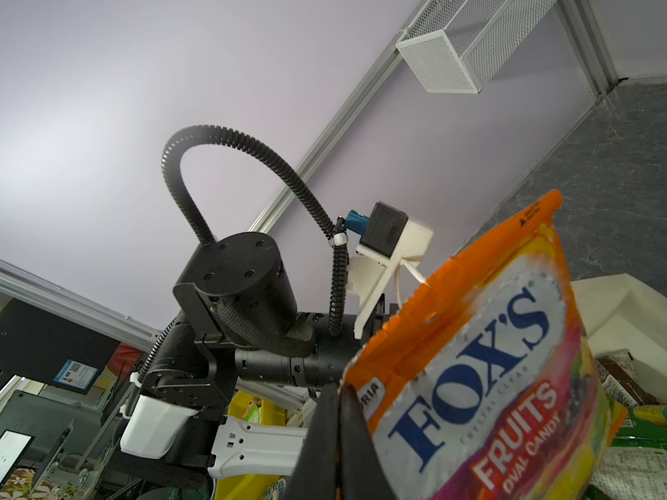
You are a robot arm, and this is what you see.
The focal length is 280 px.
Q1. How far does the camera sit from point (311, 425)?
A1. About 3.0 inches

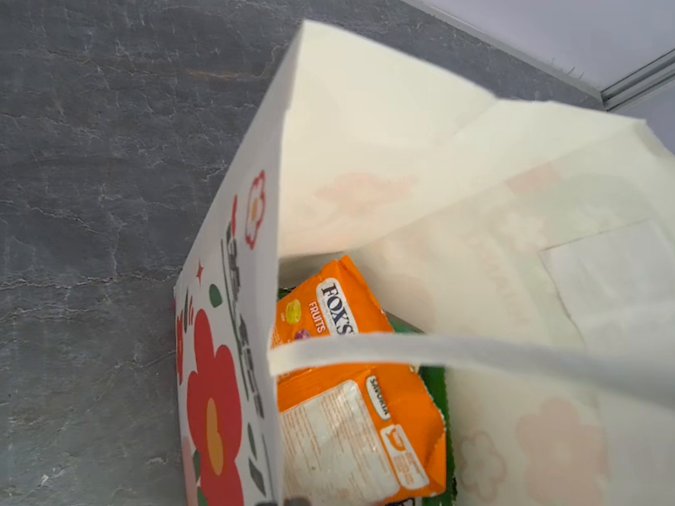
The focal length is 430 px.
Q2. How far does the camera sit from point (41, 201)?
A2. About 11.2 inches

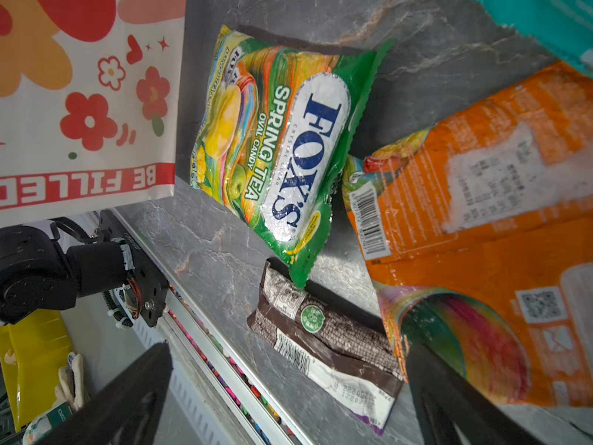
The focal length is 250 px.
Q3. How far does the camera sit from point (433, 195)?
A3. About 4.3 inches

